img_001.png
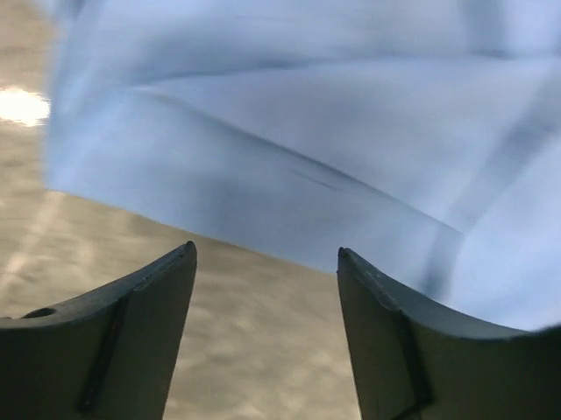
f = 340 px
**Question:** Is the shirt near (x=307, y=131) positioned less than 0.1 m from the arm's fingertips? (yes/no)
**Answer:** yes

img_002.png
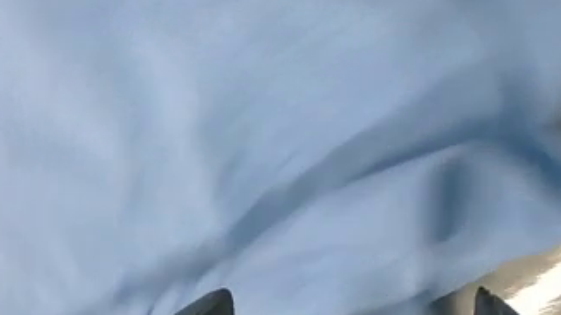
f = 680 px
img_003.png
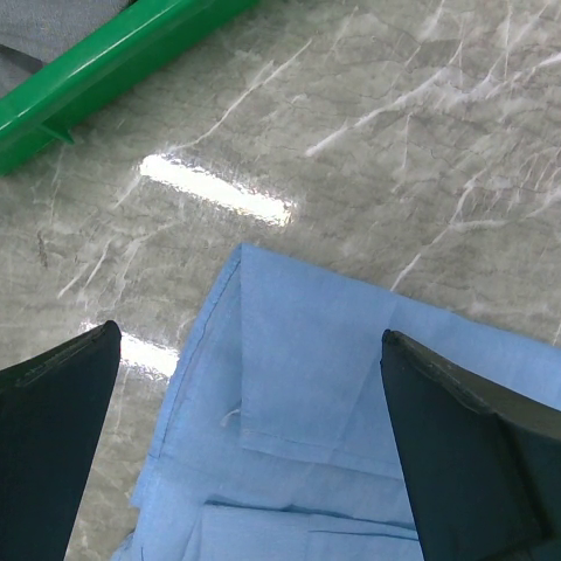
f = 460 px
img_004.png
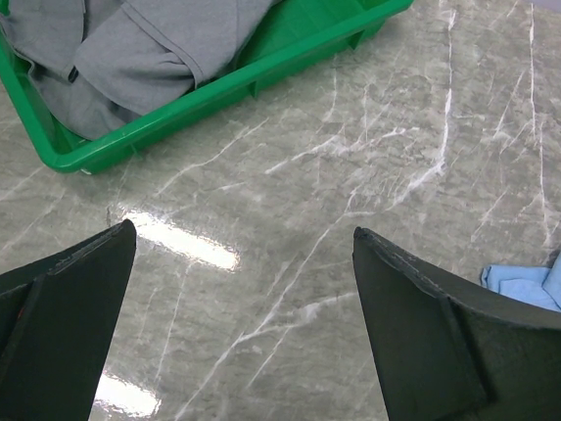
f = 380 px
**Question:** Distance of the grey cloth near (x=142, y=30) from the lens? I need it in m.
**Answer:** ~0.321 m

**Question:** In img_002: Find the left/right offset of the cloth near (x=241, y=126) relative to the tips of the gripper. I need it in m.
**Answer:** left by 0.047 m

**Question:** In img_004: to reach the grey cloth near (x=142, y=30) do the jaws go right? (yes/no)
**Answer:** no

